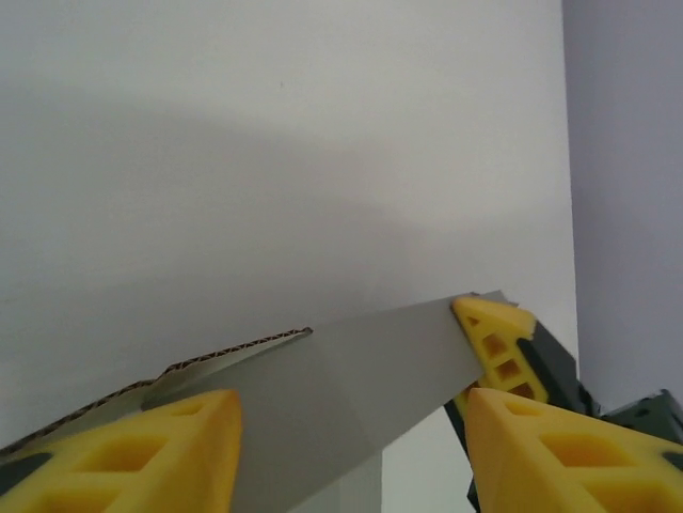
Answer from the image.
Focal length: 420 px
(1) Give a pixel on the paper box, and its distance along the optical axis in millimeters.
Solution: column 363, row 385, 127 mm
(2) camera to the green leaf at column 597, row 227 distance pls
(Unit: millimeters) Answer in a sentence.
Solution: I'd need a view that shows the green leaf, and this one doesn't.
